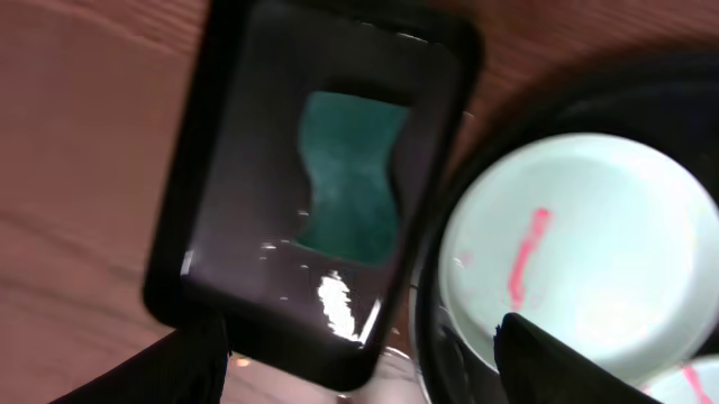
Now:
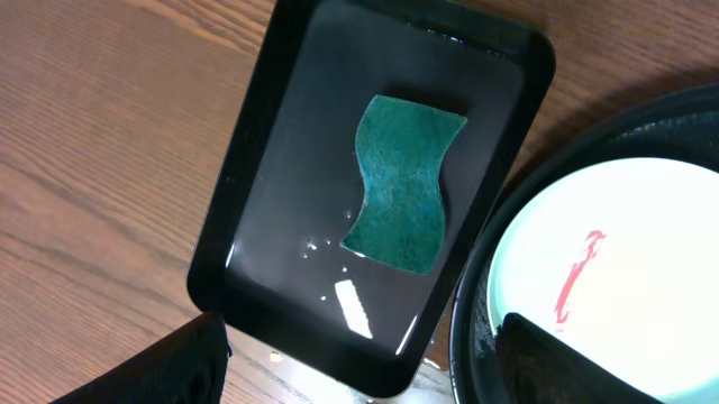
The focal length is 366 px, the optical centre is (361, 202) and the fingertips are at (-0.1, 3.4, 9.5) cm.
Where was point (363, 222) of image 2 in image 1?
[315, 220]
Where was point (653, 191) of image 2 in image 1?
[591, 165]
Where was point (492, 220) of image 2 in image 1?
[440, 209]
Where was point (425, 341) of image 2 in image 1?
[384, 330]
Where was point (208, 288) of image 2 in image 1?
[168, 298]
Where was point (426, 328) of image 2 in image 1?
[385, 317]
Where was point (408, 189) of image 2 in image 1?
[356, 184]
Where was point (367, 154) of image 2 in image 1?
[313, 152]
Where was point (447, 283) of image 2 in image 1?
[402, 270]
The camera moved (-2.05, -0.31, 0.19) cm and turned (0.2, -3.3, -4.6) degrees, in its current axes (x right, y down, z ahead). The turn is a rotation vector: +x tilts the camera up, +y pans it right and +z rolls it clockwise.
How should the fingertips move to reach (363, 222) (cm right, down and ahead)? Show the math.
Same point in image 1: (315, 220)
Lens distortion: small
Corrected for the turn = (315, 220) rotated by (-0.2, 3.3, 4.6) degrees = (335, 218)
Disparity in x = 335 - 363 = -28 px
Pixels from centre = 335 - 361 = -26 px
Depth = (focal length × move right - pixels from centre × move ahead) / disparity = (366 × (-2.05) - (-26) × 0.19) / (-28) = (-750.3 - (-4.94)) / (-28) = -745.36 / (-28) = 26.6 cm
Right of the camera = (x - centre x) × depth / focal length = (363 - 361) × 26.6 / 366 = 0.1 cm
Down from the camera = (y - centre y) × depth / focal length = (222 - 202) × 26.6 / 366 = 1.5 cm
From the fingertips = (right, down, depth) - fingertips = (0.1, 1.5, 26.6) - (-0.1, 3.4, 9.5) = (0.2, -1.9, 17.1) cm
Is that point where the fingertips would close? no
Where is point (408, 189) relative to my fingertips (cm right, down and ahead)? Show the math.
Same point in image 1: (356, 184)
Lens distortion: small
Corrected for the turn = (356, 184) rotated by (-0.2, 3.3, 4.6) degrees = (378, 186)
Disparity in x = 378 - 408 = -30 px
Pixels from centre = 378 - 361 = 17 px
Depth = (focal length × move right - pixels from centre × move ahead) / disparity = (366 × (-2.05) - 17 × 0.19) / (-30) = (-750.3 - 3.23) / (-30) = -753.53 / (-30) = 25.1 cm
Right of the camera = (x - centre x) × depth / focal length = (408 - 361) × 25.1 / 366 = 3.2 cm
Down from the camera = (y - centre y) × depth / focal length = (189 - 202) × 25.1 / 366 = -0.9 cm
From the fingertips = (right, down, depth) - fingertips = (3.2, -0.9, 25.1) - (-0.1, 3.4, 9.5) = (3.3, -4.3, 15.6) cm
Is that point where the fingertips would close? no
